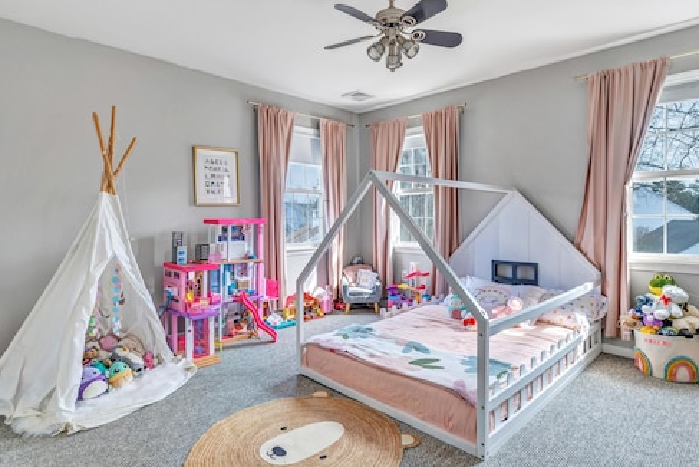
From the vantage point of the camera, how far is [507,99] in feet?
12.9

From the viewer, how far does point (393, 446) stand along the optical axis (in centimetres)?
208

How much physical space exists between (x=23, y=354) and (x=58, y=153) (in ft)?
4.99

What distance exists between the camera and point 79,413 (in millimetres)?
2484

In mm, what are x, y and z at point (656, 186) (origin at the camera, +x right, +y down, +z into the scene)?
(2458, -378, 3152)

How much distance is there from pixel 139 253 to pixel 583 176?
3.91 metres

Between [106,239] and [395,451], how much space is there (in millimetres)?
2290

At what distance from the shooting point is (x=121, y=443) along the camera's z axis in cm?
221

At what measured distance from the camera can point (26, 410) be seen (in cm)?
246

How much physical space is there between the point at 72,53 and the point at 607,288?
15.1 ft

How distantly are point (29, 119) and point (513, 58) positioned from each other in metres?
3.88

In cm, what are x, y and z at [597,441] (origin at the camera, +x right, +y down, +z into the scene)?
(129, 108, 206)

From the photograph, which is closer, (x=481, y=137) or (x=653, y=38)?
(x=653, y=38)

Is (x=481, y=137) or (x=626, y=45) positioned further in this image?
(x=481, y=137)

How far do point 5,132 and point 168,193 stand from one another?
46.3 inches

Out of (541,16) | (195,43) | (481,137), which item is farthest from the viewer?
(481,137)

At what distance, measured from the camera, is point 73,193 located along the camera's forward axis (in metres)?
3.36

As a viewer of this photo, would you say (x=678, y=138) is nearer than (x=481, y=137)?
Yes

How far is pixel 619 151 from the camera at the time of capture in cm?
318

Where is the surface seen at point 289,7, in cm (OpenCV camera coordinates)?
(-40, -151, 279)

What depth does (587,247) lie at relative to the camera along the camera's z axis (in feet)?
11.1

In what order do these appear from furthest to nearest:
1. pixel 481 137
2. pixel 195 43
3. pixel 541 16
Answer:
pixel 481 137
pixel 195 43
pixel 541 16

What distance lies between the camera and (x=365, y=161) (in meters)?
5.43
